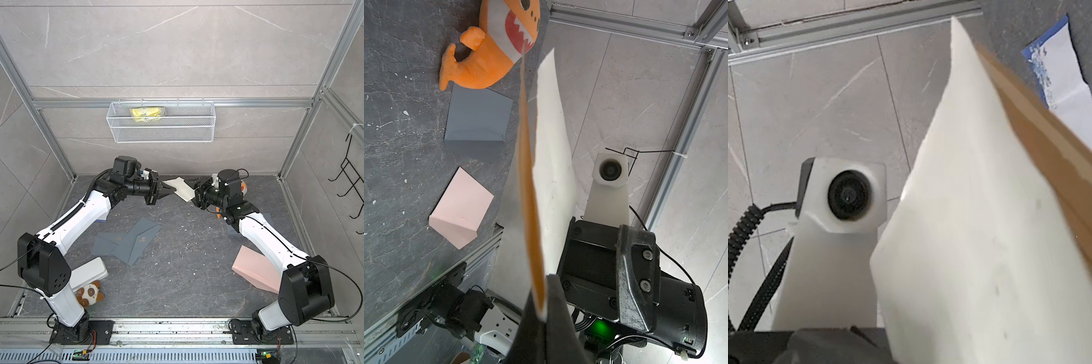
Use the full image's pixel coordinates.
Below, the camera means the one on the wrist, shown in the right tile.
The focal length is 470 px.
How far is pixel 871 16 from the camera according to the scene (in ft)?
2.549

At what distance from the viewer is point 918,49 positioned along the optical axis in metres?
0.804

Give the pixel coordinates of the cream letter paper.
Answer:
[1000, 302]

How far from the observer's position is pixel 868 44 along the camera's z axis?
0.794 m

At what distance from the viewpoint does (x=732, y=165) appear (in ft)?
2.449

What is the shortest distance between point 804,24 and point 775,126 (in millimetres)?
164

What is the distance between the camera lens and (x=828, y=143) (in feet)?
2.518

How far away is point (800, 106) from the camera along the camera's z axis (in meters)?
0.768

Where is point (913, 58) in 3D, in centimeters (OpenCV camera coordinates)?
(0.5, -20.3, 80.2)

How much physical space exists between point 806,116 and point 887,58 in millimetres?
164

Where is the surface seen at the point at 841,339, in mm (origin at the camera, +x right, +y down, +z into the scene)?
(-25, 51, 181)

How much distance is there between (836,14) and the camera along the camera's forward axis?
0.765 m

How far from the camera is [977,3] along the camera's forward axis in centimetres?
80.2
